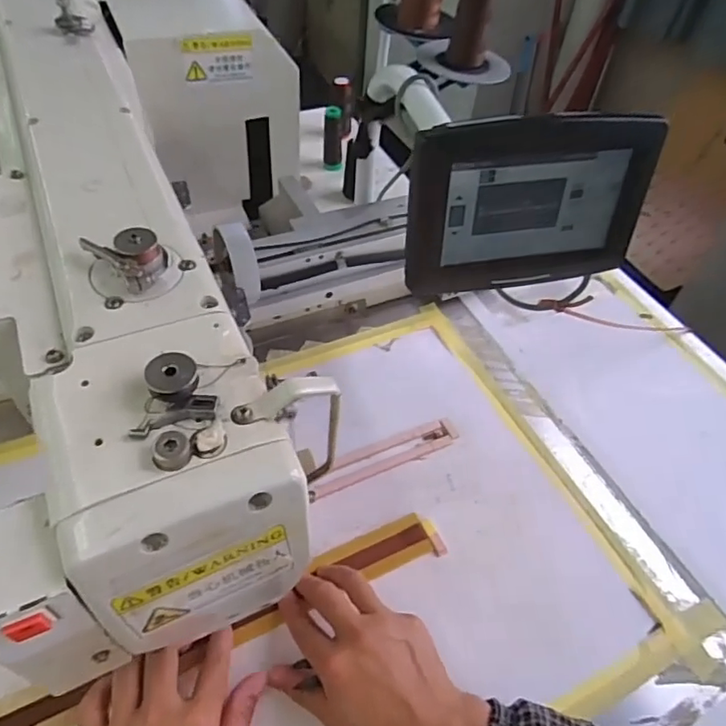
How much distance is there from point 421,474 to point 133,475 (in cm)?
35.0

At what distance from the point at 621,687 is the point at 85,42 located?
0.745 metres

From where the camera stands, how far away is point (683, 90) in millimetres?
1595

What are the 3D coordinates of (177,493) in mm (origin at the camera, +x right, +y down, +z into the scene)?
(-84, 59, 251)

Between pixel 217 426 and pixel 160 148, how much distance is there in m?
0.635

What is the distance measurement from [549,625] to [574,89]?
1.857m

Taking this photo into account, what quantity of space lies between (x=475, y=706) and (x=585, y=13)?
203.6 centimetres

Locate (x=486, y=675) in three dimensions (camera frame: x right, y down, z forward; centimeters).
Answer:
(9.6, 24.3, 43.2)

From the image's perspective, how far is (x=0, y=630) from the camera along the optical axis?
232 millimetres

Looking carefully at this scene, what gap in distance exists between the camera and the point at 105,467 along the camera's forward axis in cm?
25.5

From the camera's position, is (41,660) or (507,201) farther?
(507,201)

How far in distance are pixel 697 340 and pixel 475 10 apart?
19.80 inches

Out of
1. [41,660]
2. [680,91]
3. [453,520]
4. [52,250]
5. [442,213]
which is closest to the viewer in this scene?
[41,660]

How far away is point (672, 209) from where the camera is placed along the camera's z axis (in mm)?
1655

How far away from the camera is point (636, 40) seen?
163.7 cm

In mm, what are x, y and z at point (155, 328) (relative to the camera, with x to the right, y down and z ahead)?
(-116, -20, 311)

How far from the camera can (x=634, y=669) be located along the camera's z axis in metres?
0.458

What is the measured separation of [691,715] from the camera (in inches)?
17.58

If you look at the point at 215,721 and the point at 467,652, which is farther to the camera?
the point at 467,652

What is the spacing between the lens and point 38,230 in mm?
373

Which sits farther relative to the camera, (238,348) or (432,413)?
(432,413)

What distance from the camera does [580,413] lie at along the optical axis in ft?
2.146

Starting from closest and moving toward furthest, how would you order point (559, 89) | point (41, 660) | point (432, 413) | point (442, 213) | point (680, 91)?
point (41, 660)
point (442, 213)
point (432, 413)
point (680, 91)
point (559, 89)
